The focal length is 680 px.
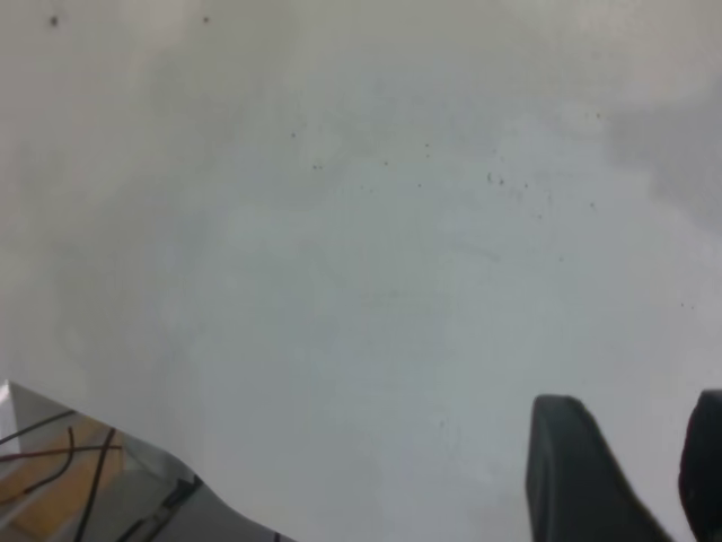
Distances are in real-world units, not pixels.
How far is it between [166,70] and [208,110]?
0.03 m

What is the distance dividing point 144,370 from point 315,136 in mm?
187

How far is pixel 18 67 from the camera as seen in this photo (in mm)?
340

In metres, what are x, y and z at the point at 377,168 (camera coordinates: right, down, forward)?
(0.009, -0.045, 0.285)

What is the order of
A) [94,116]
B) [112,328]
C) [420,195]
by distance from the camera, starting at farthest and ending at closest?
[112,328] > [94,116] > [420,195]

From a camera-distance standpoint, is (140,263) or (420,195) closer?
(420,195)

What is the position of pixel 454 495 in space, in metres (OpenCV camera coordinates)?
(0.049, 0.108, 0.340)

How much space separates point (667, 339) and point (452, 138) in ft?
0.37

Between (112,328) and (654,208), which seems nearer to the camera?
(654,208)

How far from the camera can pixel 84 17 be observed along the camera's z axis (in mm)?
312

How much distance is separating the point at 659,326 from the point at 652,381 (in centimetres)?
2.4

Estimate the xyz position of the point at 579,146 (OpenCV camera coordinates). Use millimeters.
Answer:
(81, -47, 249)

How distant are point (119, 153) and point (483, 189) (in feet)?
0.59

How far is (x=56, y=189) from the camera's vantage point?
36.4 cm

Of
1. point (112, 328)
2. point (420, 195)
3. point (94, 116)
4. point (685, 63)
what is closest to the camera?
point (685, 63)

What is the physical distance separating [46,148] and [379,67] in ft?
0.62

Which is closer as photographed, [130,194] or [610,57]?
[610,57]

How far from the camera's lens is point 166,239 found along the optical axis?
34.8cm

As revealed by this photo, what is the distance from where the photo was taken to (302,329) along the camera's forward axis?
0.34 m

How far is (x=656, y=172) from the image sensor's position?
242mm

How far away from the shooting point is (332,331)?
32.9cm

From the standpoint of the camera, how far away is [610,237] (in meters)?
0.26

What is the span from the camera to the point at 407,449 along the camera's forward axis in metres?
0.34
